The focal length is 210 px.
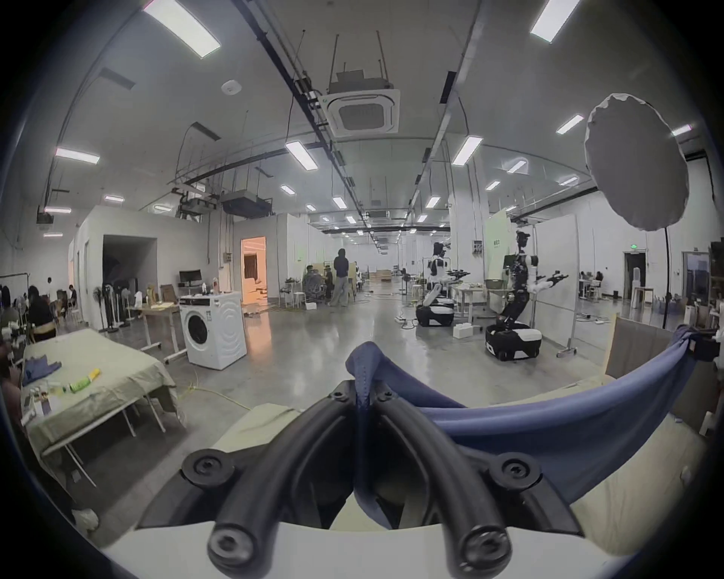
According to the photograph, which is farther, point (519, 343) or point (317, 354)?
point (317, 354)

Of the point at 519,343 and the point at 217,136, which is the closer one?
the point at 519,343

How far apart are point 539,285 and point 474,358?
1189 millimetres

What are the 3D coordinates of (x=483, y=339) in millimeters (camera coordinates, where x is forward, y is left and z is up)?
(2918, -1882, -756)

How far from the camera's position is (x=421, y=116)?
431.1 cm

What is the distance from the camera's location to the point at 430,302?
3.921 metres

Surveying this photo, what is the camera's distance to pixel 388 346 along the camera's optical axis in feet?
9.986

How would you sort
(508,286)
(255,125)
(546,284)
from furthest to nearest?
(255,125) > (508,286) > (546,284)

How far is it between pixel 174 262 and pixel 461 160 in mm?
8385

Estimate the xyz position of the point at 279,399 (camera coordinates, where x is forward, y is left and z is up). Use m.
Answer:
(1.639, 0.727, -0.953)

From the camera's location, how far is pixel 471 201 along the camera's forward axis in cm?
541.7

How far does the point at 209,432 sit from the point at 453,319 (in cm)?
426.8

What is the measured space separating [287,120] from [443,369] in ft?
21.308

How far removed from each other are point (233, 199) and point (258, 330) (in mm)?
4119

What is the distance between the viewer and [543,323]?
2517mm

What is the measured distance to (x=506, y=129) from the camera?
13.549ft

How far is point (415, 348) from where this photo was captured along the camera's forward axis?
2.869 meters

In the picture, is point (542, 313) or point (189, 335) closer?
point (189, 335)

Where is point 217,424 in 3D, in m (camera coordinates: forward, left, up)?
(1.144, 1.071, -0.992)

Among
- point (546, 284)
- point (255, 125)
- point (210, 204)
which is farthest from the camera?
point (210, 204)

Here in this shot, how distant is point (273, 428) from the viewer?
690 mm

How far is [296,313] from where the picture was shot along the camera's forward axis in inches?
211.69

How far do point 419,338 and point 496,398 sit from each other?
1839 millimetres
